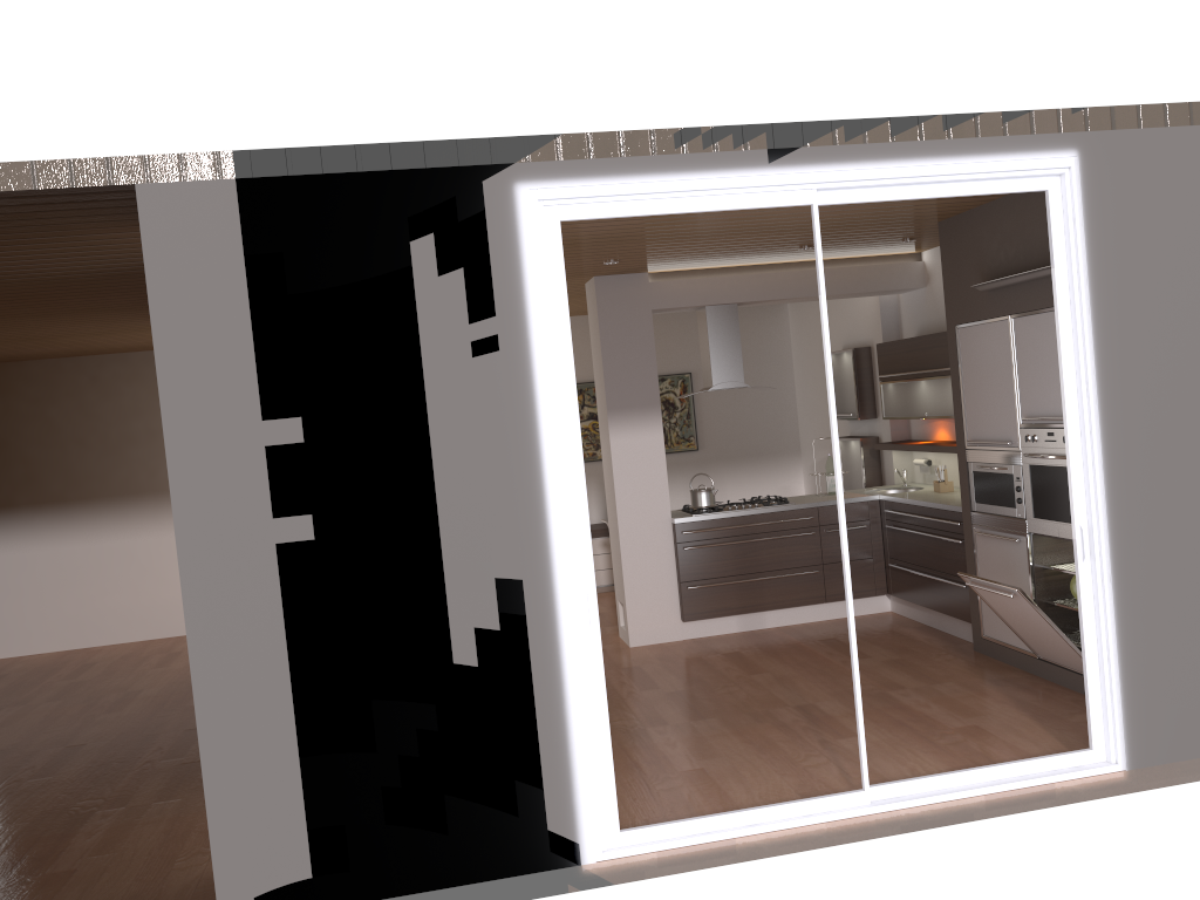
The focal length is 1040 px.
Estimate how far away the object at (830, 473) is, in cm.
813.8
